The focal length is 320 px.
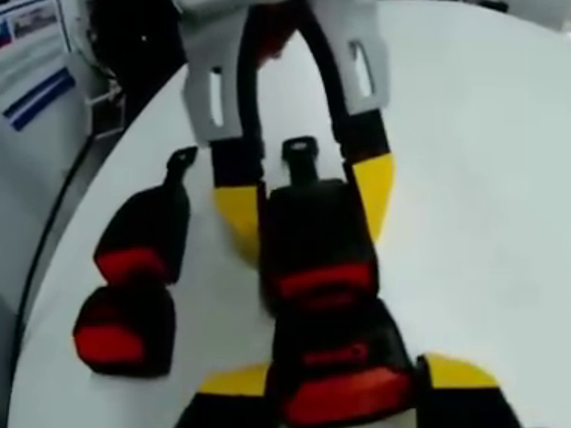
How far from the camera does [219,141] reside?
146mm

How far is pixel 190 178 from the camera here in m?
0.257

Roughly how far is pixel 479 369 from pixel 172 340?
13.4 cm

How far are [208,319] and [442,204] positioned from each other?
0.506 ft

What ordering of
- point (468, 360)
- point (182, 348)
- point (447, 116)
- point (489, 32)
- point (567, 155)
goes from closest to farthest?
point (468, 360), point (182, 348), point (567, 155), point (447, 116), point (489, 32)

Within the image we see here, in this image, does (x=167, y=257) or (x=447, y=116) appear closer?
(x=167, y=257)

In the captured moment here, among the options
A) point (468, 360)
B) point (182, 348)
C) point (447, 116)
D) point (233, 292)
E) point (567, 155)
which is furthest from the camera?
point (447, 116)

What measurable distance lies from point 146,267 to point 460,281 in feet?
0.543

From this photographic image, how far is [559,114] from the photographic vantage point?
0.817 feet

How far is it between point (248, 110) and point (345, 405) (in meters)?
0.131

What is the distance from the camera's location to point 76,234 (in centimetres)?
23.5

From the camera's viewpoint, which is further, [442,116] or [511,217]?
[442,116]

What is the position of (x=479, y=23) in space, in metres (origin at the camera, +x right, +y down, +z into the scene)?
(0.510, -0.540, 0.648)

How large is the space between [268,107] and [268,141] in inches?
3.25

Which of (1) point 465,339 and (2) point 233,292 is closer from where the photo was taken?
(1) point 465,339

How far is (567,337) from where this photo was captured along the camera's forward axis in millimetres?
100

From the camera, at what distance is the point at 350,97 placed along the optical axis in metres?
0.139

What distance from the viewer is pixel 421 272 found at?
15.1 cm

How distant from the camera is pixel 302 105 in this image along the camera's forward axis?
12.86 inches

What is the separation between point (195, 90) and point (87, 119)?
1.995m

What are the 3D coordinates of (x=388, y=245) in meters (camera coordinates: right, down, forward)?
(0.056, 0.017, 0.169)

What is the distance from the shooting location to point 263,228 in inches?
6.11

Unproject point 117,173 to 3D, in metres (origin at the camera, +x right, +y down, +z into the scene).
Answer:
(-0.175, -0.041, 0.297)
